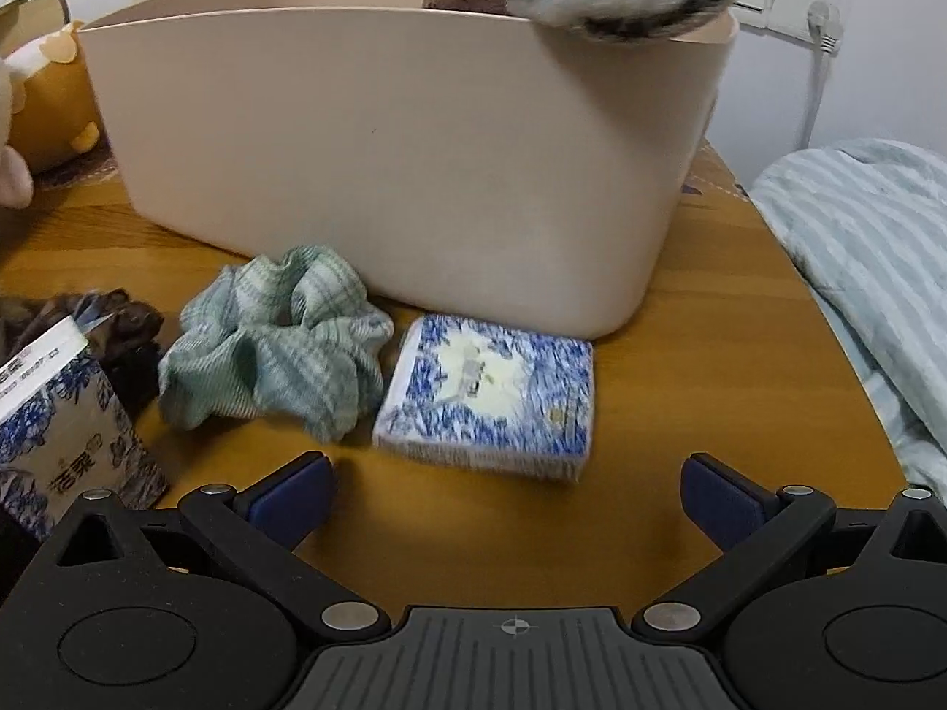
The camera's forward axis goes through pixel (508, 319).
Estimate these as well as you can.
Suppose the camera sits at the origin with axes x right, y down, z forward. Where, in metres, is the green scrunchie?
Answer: (-0.063, 0.005, 0.135)
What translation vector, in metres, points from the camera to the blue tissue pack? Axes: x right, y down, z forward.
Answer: (-0.008, 0.020, 0.167)
